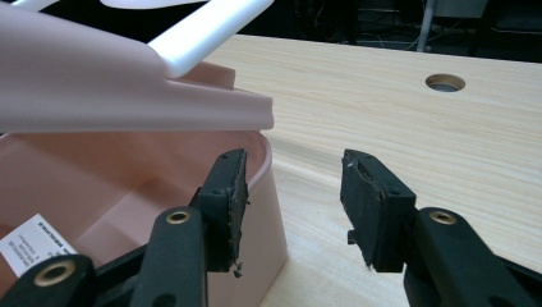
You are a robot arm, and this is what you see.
From where the picture was taken, the spot at pixel column 219, row 288 is about 16 cm away.
From where the picture was taken, the spot at pixel column 136, row 212 is about 31 cm away.
From where the picture was taken, the spot at pixel column 248, row 70 is about 51 cm away.
From where the picture was taken, the spot at pixel column 472, row 102 is about 35 cm away.
From where the picture was taken, the spot at pixel column 379, row 292 is about 21 cm away.
From where the picture was taken, the spot at pixel column 46, row 215 is about 26 cm away.
